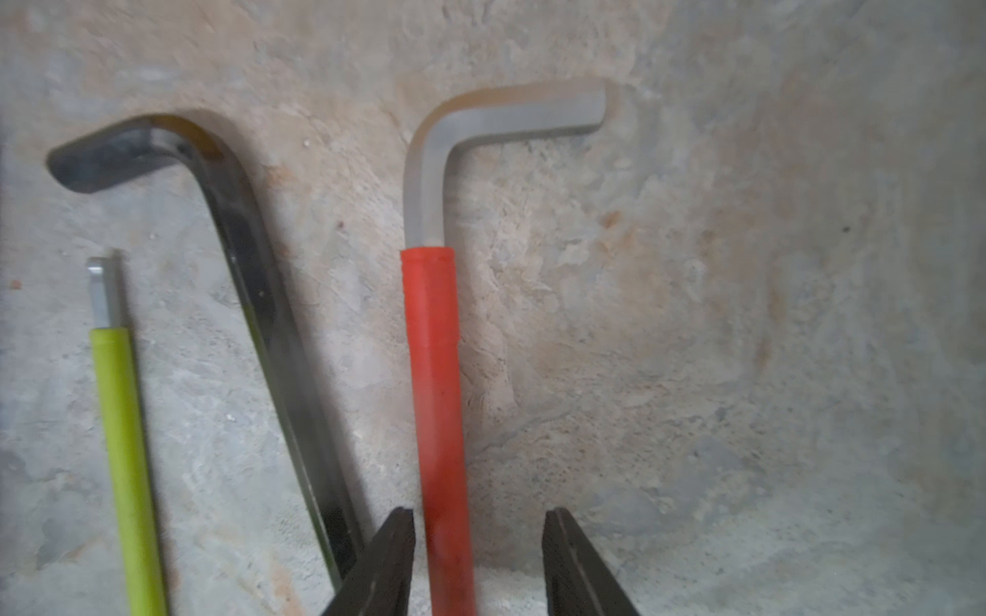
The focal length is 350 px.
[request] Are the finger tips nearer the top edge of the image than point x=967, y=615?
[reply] yes
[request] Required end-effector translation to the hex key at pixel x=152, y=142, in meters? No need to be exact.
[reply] 0.09 to the left; 0.09 up; 0.04 forward
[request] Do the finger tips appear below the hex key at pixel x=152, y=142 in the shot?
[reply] yes
